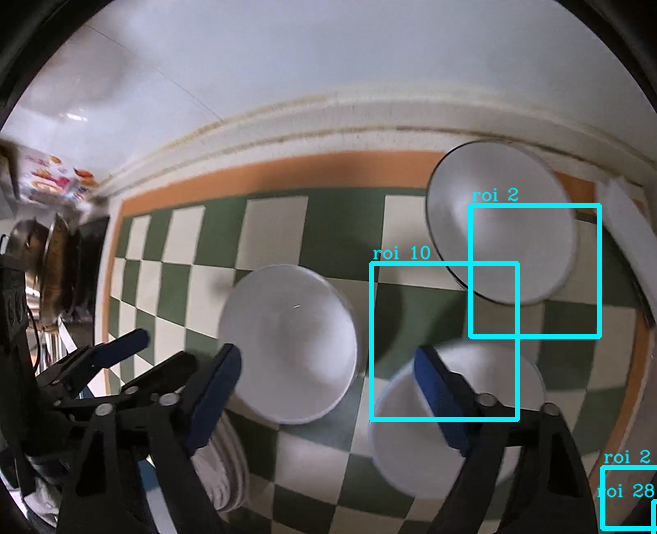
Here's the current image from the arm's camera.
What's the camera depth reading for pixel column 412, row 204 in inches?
8.0
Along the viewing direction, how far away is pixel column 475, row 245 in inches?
6.9
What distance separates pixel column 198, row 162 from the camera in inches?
12.3
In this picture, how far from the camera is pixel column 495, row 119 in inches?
6.1
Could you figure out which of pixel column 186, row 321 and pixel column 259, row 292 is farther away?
pixel column 186, row 321
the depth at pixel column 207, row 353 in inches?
10.3
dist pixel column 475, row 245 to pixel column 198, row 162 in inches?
14.4
